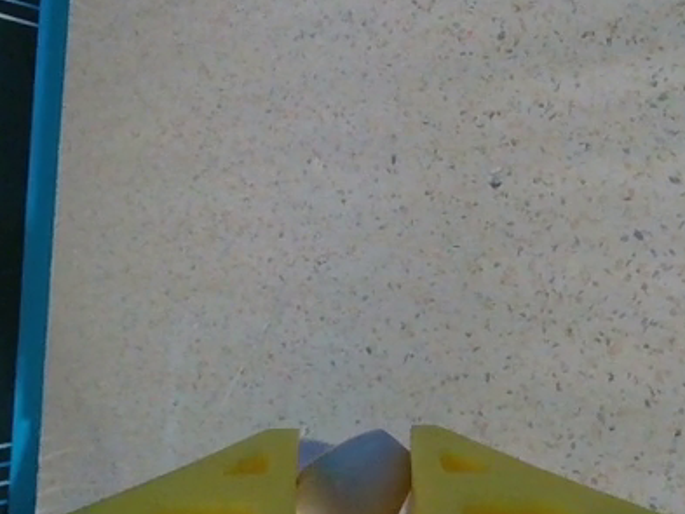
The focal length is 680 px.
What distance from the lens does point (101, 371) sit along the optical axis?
56.4 cm

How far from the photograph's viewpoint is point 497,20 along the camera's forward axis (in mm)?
330

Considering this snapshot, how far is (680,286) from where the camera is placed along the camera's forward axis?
10.73 inches

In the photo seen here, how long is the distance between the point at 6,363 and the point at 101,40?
1.108ft

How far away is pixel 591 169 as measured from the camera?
298mm

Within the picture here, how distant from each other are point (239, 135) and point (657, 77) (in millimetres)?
269

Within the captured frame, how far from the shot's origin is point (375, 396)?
1.226 ft

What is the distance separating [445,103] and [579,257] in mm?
106

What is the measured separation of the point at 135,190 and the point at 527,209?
0.338 m

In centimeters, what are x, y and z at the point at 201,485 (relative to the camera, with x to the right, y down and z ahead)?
(-1.5, 2.5, 7.6)

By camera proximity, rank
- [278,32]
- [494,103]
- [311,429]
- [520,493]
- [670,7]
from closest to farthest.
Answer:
1. [520,493]
2. [670,7]
3. [494,103]
4. [311,429]
5. [278,32]

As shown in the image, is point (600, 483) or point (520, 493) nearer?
point (520, 493)

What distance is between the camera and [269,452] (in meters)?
0.084

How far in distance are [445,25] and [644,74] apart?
0.358 feet

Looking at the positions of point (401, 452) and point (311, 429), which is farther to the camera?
point (311, 429)

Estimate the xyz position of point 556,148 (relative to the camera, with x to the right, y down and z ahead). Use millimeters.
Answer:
(98, -49, 308)

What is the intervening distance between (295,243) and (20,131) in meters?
0.424

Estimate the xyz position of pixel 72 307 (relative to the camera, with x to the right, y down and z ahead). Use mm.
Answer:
(-236, 44, 600)

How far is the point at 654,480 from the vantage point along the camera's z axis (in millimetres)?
278

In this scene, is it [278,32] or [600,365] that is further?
[278,32]

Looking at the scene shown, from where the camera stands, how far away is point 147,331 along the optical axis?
0.522 meters

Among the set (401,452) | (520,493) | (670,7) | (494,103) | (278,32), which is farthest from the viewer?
(278,32)

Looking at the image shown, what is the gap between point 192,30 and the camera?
1.641ft
